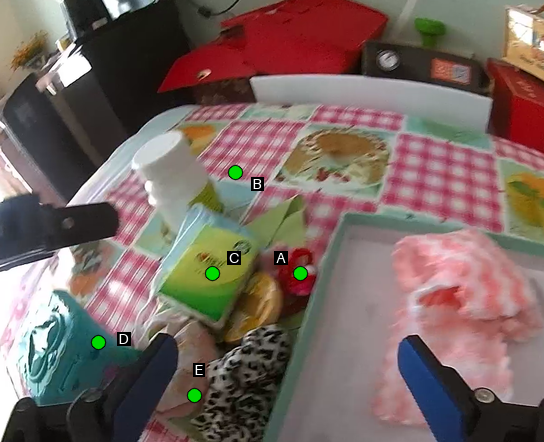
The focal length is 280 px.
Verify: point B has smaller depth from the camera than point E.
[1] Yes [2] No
[2] No
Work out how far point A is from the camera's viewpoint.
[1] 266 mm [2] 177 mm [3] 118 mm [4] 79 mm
[2] 177 mm
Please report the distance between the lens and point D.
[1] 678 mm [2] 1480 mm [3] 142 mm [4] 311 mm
[3] 142 mm
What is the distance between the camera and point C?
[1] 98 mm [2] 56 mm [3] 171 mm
[3] 171 mm
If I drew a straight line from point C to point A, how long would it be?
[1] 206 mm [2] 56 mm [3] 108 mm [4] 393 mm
[2] 56 mm
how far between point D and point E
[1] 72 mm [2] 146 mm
[1] 72 mm
